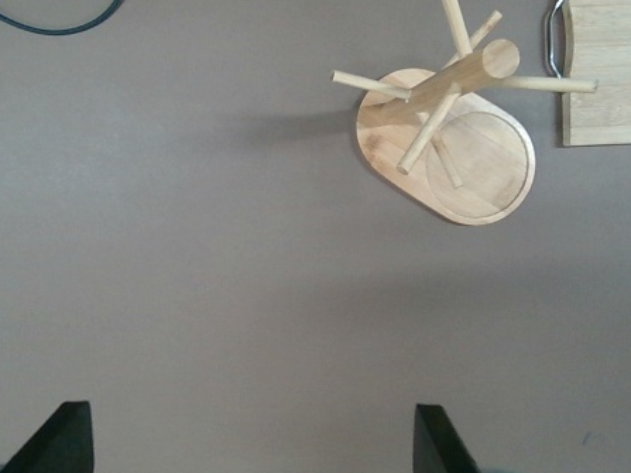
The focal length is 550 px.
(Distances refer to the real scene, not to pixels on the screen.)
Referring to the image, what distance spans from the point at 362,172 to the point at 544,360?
319 mm

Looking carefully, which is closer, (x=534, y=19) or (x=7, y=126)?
(x=7, y=126)

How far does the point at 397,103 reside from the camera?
534 mm

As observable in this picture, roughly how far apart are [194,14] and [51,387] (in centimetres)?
45.3

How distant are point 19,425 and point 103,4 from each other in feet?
1.598

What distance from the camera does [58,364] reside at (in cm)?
61.4

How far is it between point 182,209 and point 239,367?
195 millimetres

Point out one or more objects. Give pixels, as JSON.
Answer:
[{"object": "mug tree", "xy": [449, 117]}]

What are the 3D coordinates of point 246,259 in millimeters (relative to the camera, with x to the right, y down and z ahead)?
(-80, 26, 625)

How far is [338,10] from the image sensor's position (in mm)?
609

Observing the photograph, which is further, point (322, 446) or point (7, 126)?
point (322, 446)

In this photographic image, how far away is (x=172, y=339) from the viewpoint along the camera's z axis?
24.61 inches

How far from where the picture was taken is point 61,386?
61.6cm

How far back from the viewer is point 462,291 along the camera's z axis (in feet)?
2.154

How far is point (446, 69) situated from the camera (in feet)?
1.319

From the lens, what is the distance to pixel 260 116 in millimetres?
611

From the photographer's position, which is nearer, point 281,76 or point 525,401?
point 281,76

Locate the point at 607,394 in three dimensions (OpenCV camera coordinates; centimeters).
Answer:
(35.7, 19.4, 68.8)
